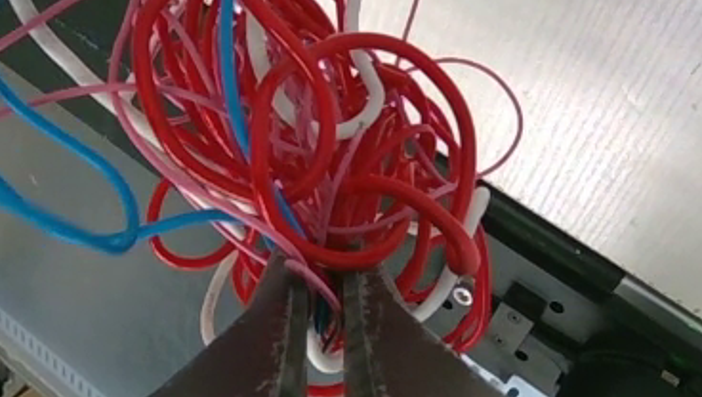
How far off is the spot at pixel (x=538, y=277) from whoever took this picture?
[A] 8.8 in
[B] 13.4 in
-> B
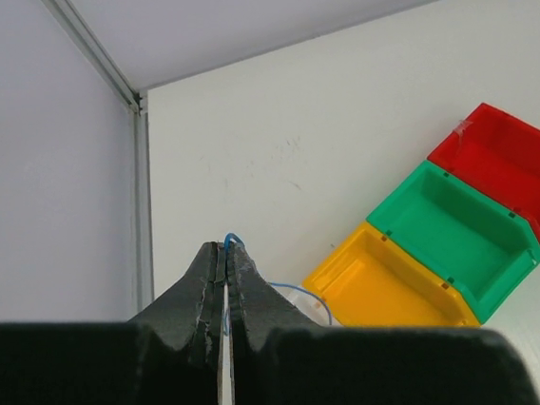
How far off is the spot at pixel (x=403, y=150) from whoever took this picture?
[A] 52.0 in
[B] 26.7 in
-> B
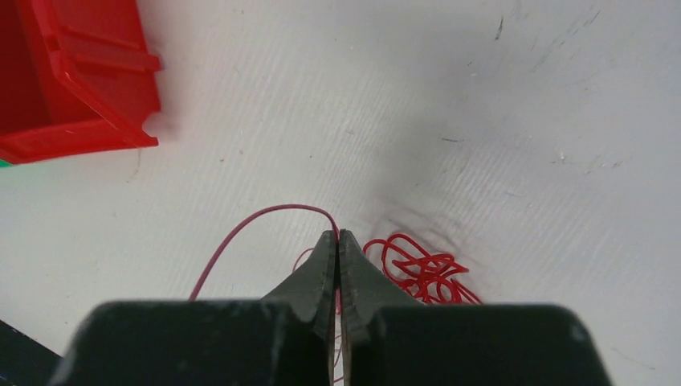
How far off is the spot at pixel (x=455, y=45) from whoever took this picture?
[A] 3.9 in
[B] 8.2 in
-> B
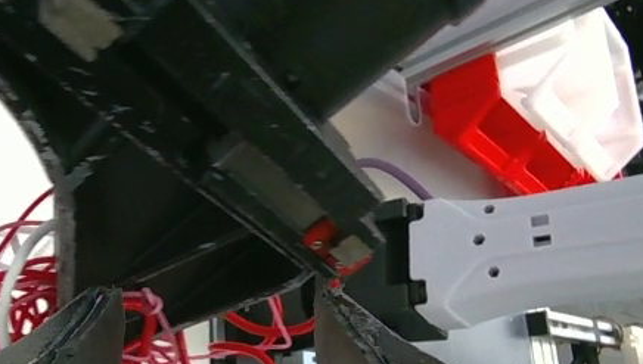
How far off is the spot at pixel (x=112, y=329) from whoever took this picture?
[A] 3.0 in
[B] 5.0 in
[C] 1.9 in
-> B
